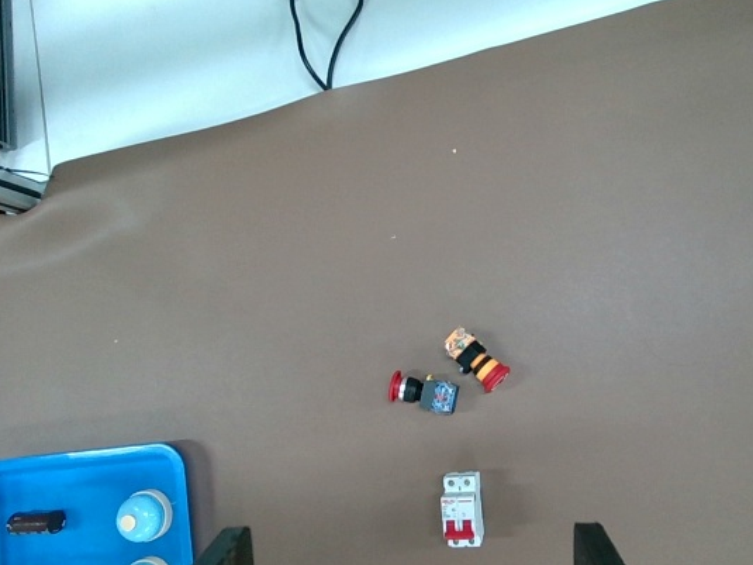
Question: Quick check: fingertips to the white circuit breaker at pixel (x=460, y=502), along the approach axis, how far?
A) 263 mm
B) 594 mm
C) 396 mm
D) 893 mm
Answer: C

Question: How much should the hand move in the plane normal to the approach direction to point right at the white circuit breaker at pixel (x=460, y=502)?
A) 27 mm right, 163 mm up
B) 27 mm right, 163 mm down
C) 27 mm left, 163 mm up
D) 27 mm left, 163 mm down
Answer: B

